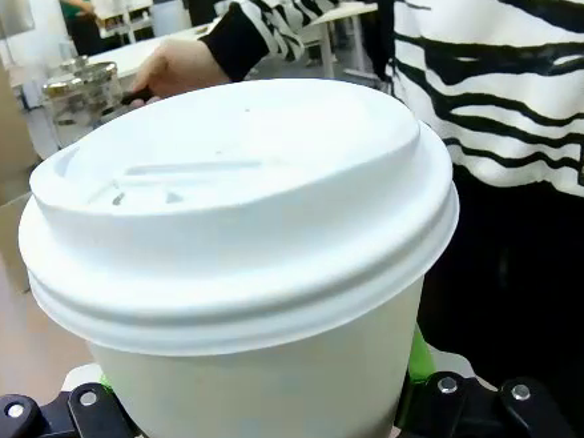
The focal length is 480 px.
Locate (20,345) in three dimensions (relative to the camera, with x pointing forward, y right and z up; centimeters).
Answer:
(35.7, -22.7, -11.1)

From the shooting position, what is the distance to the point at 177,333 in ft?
0.216

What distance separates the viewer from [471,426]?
0.094 meters

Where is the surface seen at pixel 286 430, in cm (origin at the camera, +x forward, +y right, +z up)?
(8.5, 0.0, -4.0)

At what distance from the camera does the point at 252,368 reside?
0.074 meters

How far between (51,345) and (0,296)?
0.121m

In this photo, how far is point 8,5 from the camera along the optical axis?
4.816 meters

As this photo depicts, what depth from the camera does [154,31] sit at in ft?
14.465

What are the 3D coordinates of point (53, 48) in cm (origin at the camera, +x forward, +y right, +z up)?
(537.9, -299.8, 216.2)

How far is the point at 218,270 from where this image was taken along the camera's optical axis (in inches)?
2.59

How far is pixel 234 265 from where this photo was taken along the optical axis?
6.6 centimetres

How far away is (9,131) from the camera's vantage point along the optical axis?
1.466 feet

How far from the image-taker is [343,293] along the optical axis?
0.225 ft
